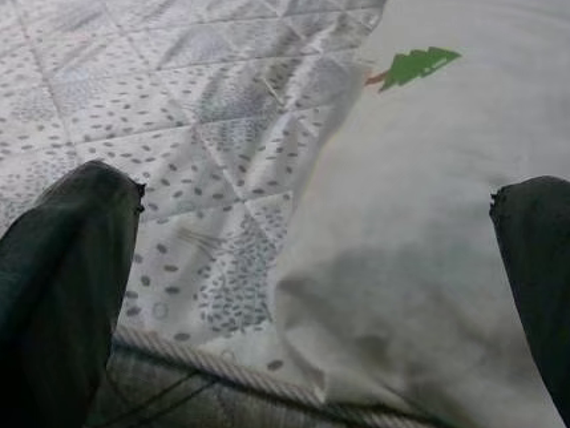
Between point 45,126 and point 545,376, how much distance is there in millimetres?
423

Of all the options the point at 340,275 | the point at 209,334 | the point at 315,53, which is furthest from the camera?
the point at 315,53

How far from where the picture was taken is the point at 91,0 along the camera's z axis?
63.4 cm

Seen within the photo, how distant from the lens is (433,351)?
0.766 feet

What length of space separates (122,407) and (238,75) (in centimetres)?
33.5

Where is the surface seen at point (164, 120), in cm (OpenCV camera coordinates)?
(-10.3, -8.0, 45.0)

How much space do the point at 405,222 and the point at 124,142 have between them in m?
0.263

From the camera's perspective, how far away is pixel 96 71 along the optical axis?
1.646 ft

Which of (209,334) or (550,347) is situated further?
(209,334)

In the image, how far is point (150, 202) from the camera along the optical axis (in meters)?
0.372

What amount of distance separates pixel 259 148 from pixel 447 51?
0.622ft

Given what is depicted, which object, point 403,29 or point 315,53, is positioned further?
point 315,53

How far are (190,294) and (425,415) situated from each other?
0.471ft

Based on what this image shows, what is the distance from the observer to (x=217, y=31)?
59.5cm

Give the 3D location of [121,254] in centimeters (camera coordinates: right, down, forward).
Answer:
(-2.7, 0.7, 9.1)

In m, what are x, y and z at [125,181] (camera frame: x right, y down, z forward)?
(-0.028, -0.006, 0.095)

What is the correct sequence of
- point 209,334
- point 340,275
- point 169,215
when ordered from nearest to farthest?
1. point 340,275
2. point 209,334
3. point 169,215

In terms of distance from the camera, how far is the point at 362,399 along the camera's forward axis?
260mm

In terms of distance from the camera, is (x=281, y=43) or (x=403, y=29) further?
(x=281, y=43)

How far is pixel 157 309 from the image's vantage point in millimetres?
309

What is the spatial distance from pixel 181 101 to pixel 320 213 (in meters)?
0.254

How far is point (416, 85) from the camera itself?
282mm

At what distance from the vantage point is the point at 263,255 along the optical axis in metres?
0.349
